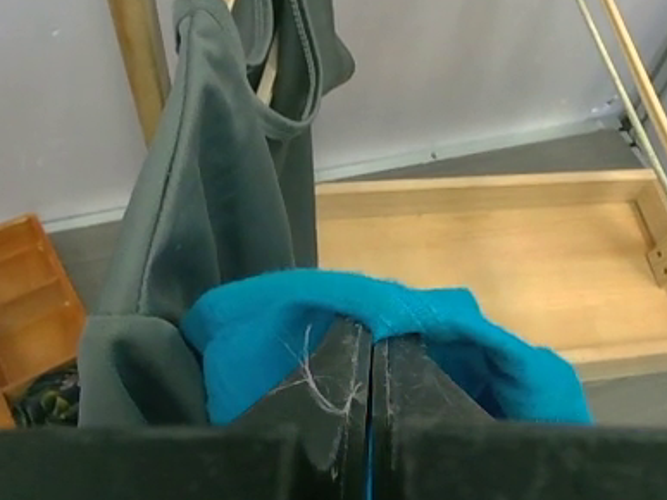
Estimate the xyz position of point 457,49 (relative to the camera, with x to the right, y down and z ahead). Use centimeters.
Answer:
(13.6, -22.0, 72.8)

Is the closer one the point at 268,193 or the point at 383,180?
the point at 268,193

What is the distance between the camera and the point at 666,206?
30.66 inches

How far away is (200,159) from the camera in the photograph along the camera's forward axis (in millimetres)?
240

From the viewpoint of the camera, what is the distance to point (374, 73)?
72.1cm

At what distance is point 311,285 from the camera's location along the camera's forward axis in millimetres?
132

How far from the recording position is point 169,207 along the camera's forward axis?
0.209 metres

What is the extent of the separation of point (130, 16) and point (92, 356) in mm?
203

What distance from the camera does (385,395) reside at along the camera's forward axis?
3.65 inches

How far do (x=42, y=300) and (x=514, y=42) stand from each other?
1.869ft

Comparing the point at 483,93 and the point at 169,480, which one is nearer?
the point at 169,480

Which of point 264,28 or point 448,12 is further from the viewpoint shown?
point 448,12

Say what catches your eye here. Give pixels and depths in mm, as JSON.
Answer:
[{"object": "blue t-shirt", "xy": [490, 347], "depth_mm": 114}]

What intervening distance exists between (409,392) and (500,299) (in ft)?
2.175

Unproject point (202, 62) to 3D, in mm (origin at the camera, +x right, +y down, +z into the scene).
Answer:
(-43, -62, 227)

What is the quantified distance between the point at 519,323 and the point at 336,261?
0.209 meters

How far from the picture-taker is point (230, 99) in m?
0.241

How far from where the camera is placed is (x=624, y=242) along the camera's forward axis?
2.592 feet
